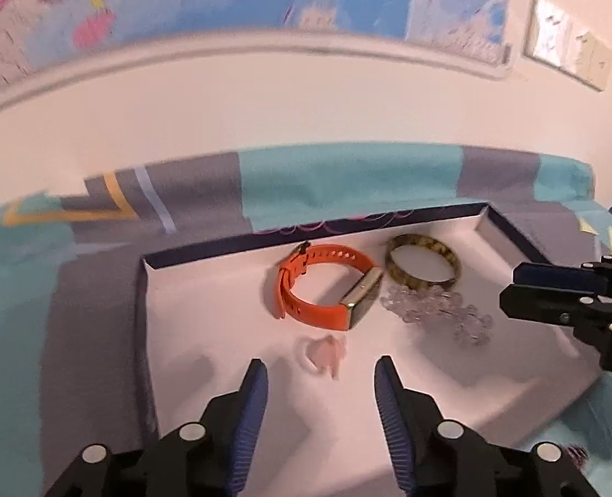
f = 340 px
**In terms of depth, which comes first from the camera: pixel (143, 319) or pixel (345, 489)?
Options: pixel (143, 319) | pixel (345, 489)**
pixel (345, 489)

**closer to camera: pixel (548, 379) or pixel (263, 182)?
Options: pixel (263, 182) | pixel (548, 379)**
pixel (548, 379)

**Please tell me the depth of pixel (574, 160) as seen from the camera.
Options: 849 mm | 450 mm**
450 mm

